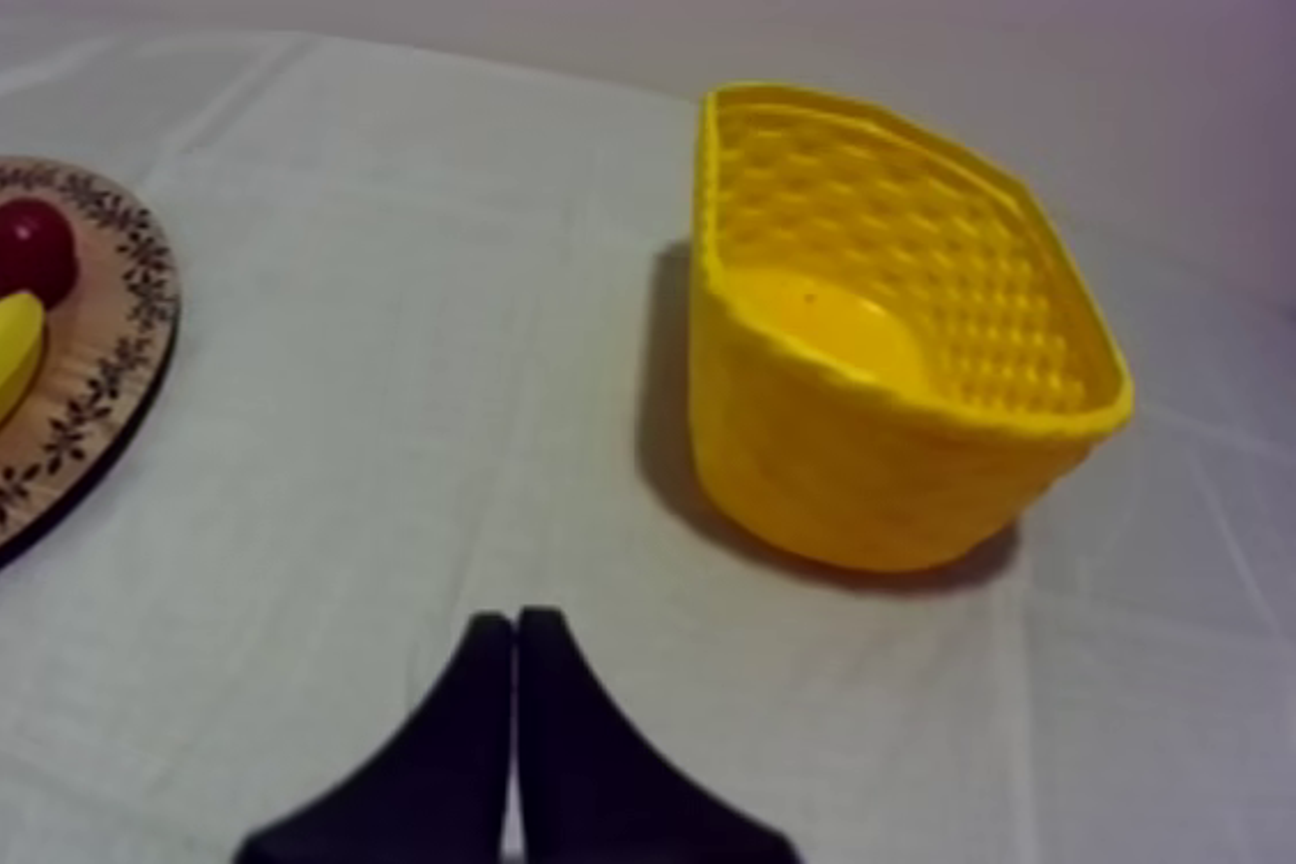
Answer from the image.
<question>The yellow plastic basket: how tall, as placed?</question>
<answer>100 mm</answer>
